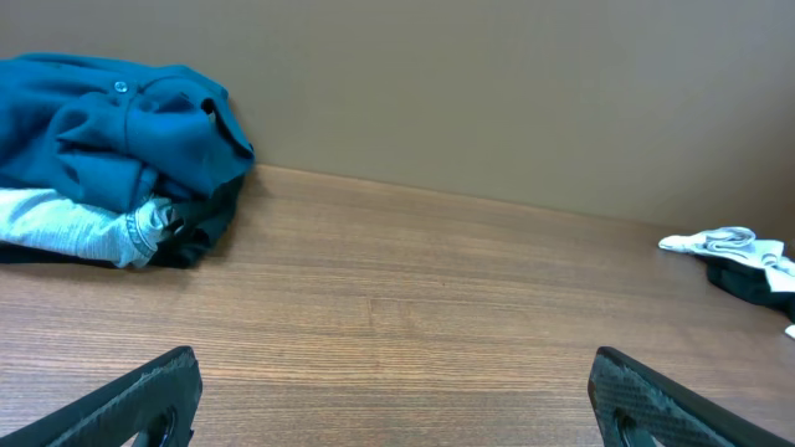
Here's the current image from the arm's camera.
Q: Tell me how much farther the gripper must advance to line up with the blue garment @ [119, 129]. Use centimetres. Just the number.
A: 25.6
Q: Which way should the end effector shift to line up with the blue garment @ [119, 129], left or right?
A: left
